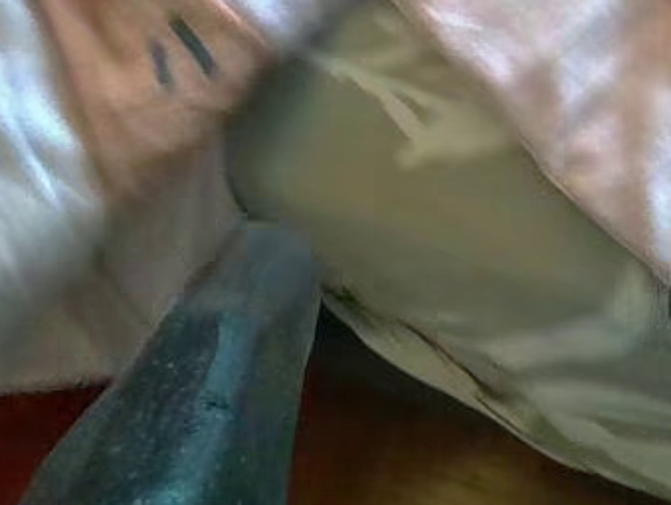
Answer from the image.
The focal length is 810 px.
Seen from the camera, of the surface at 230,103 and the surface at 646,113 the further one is the surface at 230,103.
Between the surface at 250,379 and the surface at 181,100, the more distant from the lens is the surface at 181,100.
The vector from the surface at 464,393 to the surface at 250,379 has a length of 295 mm.
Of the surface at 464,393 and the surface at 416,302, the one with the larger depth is the surface at 464,393.
